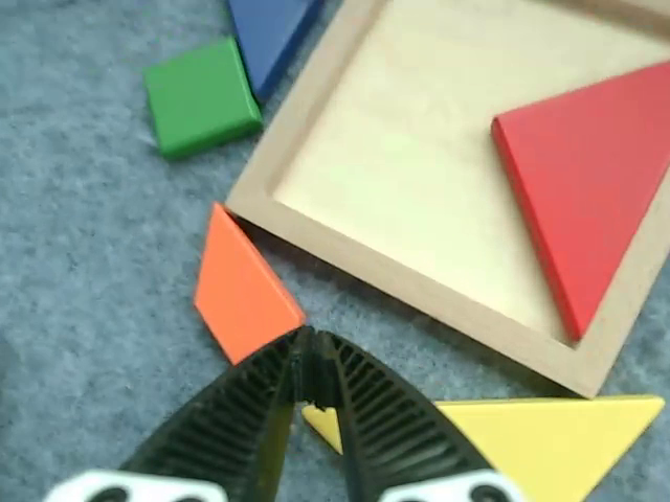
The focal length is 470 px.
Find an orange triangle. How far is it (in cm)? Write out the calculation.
Position in the image: (244, 288)
Edge pixels: (195, 305), (265, 259)
Size in the image = √((265 − 195)² + (305 − 259)²) = 84 px
Actual size ≈ 2.6 cm
Depth = focal length × actual size / size in the image = 470 × 2.6 / 84 = 14.5 cm
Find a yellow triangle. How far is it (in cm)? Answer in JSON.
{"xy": [543, 439], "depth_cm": 12.2}
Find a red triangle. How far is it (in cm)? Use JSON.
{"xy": [586, 178], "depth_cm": 13.1}
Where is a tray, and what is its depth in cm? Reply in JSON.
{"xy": [419, 283], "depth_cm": 13.5}
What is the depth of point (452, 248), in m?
0.141
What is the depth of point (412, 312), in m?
0.142
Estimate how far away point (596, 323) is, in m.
0.125
